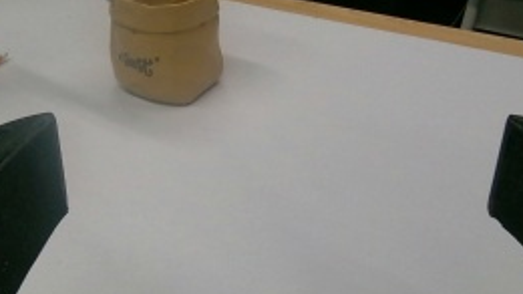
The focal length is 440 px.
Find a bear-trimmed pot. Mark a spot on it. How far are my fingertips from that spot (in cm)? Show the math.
Where the fingertips would meet: pixel (271, 136), depth ≈ 11.2 cm
Bear-trimmed pot: pixel (163, 41), depth ≈ 29.0 cm
Forward = object depth - fingertip depth = 29.0 - 11.2 = 17.8 cm
Right of the fingertips ≈ -5.7 cm
Down from the fingertips ≈ -5.2 cm
Distance = √(forward² + right² + down²) = √(17.8² + (-5.7)² + (-5.2)²) = 19.4 cm
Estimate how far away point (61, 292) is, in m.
0.191
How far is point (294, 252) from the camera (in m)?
0.206
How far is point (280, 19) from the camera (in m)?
0.464
